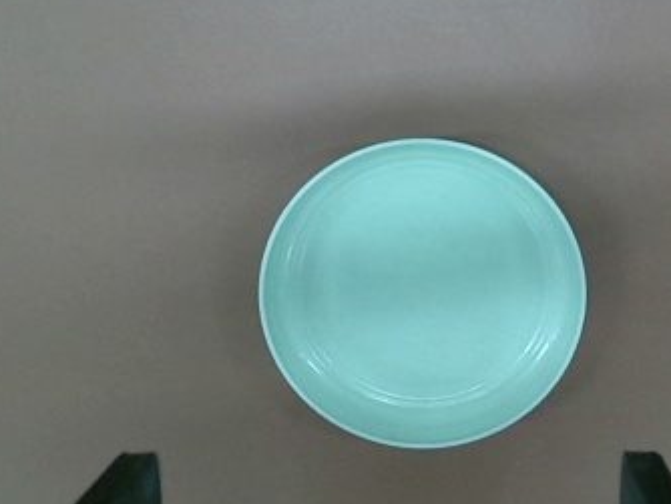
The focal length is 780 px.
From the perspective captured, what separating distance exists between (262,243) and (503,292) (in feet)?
0.51

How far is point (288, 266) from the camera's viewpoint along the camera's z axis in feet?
1.62

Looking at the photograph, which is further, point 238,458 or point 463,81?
point 238,458

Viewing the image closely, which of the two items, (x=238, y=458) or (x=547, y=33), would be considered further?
(x=238, y=458)

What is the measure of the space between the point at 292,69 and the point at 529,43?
0.473 feet

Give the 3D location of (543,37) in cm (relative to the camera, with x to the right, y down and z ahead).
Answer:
(12.4, -12.9, 44.6)

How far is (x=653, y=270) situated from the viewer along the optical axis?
47.7 centimetres

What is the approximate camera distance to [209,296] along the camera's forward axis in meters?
0.52

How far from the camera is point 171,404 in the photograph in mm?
547

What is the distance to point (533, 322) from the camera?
0.49 metres

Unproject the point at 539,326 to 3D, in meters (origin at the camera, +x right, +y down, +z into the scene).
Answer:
(0.130, 0.047, 0.489)

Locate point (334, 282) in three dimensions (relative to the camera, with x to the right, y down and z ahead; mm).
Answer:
(1, 18, 502)

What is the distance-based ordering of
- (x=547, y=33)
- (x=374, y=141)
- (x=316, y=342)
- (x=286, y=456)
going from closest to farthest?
(x=547, y=33), (x=374, y=141), (x=316, y=342), (x=286, y=456)

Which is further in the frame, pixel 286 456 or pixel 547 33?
pixel 286 456

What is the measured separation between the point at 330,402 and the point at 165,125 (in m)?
0.20

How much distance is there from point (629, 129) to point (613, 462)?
0.23 m

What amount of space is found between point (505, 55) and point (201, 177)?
20.2cm

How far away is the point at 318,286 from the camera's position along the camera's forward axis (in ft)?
1.65

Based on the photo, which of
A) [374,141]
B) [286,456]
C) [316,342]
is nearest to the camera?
[374,141]

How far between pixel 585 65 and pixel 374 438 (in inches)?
10.54

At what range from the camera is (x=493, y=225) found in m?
0.48

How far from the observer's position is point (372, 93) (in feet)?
1.54

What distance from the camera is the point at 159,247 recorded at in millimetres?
516
